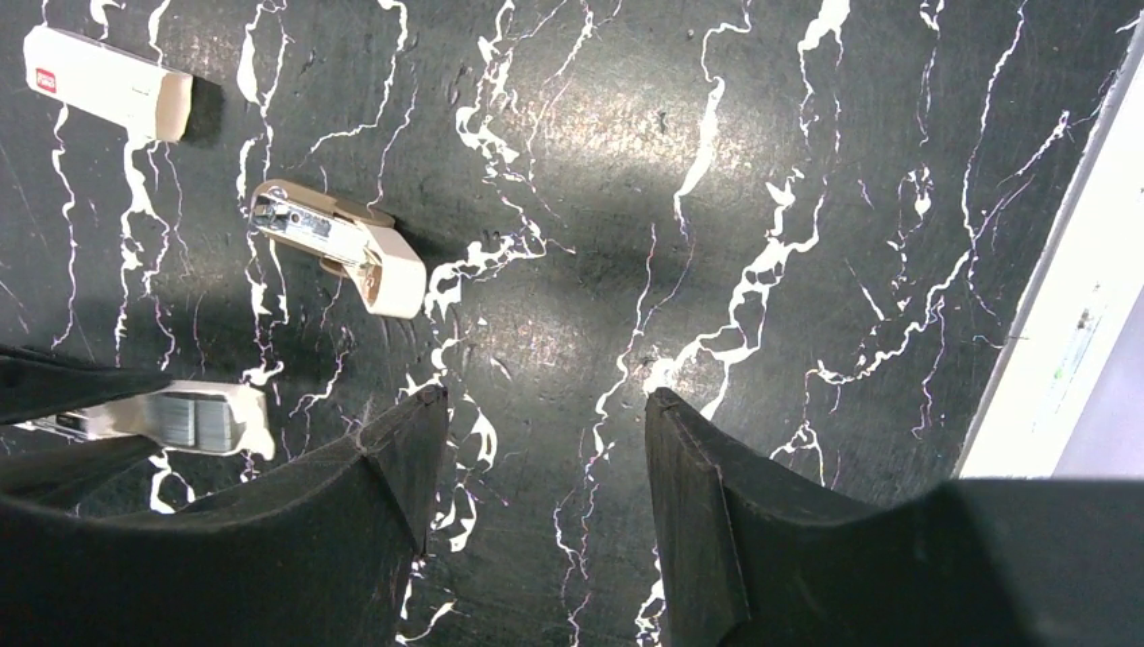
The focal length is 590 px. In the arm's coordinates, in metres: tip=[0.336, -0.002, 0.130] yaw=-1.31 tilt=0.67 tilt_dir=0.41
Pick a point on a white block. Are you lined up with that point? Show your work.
White block: at (81, 73)
Going straight down, the gripper lands at: (582, 313)
Error right in the image ≈ -0.203 m
Error up in the image ≈ 0.102 m
Image right, in the arm's axes = (cos(yaw), sin(yaw)) = (cos(-1.31), sin(-1.31)) = (0.258, -0.966)
Image up, in the arm's axes = (-sin(yaw), cos(yaw)) = (0.966, 0.258)
Move = error right × image right + error up × image up = -0.203 × (0.258, -0.966) + 0.102 × (0.966, 0.258) = (0.046, 0.222) m
New position = tip + move = (0.336, -0.002) + (0.046, 0.222) = (0.382, 0.220) m
Length of the move = √(0.046² + 0.222²) = 0.227 m
Lined up (within 0.02 m)? 0.227 ≥ 0.02, so no
